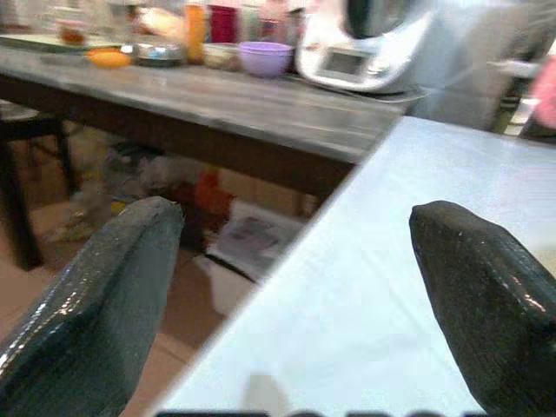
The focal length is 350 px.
From the viewpoint of this photo, the point at column 281, row 317 is 191 mm away.
Measured point to point, the point at column 207, row 399 and the point at column 305, row 331 are 61 mm apart.
The depth of the point at column 460, row 351 is 76 mm.
